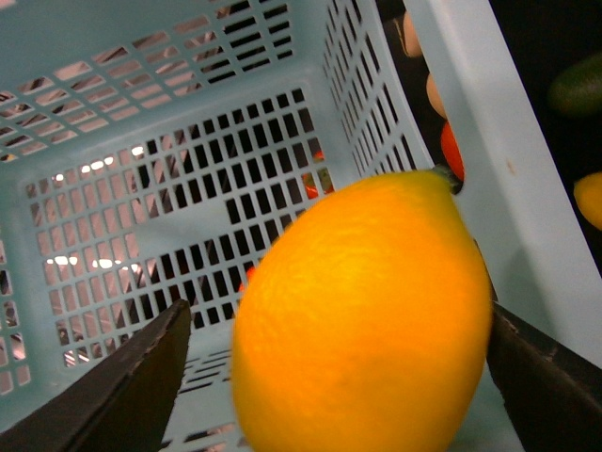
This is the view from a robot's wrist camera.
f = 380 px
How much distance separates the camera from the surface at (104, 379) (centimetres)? 7.0 cm
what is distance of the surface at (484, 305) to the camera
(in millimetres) 85 mm
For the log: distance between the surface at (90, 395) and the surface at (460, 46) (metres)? 0.131 m
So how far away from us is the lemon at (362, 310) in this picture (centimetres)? 7.5 cm
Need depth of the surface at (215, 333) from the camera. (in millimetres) 316 mm
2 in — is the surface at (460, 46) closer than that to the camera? no
